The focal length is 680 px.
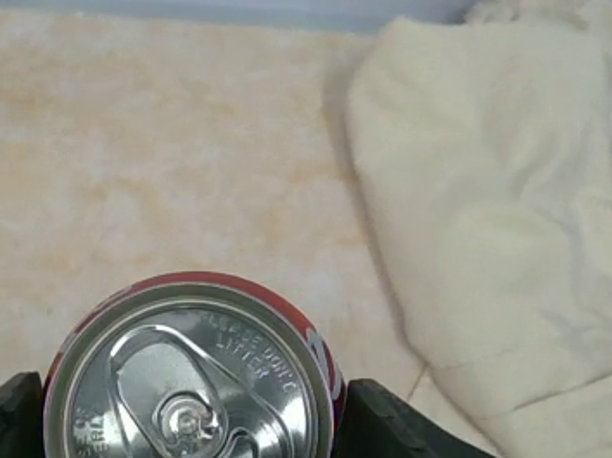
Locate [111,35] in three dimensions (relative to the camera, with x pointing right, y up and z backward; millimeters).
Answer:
(-146, 145, -511)

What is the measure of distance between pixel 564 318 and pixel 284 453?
1.170 ft

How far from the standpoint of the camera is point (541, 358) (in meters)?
0.421

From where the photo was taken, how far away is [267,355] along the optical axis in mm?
125

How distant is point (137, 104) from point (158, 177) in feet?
0.205

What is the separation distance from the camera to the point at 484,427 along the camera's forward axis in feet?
1.351

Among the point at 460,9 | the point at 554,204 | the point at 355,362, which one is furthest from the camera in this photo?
the point at 460,9

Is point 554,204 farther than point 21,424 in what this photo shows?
Yes

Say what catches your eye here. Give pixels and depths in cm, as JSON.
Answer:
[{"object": "red-and-purple can", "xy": [189, 426], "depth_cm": 12.0}]

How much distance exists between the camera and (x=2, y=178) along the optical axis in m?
0.434

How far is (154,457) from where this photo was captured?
119 mm

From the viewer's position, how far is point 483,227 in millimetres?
448

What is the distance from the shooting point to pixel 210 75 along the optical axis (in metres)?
0.514

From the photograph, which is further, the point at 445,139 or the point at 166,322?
the point at 445,139

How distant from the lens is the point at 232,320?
126 mm

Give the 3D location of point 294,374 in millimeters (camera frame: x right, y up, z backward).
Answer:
(-2, -27, -125)

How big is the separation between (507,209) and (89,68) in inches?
12.08

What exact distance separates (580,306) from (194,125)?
285 millimetres
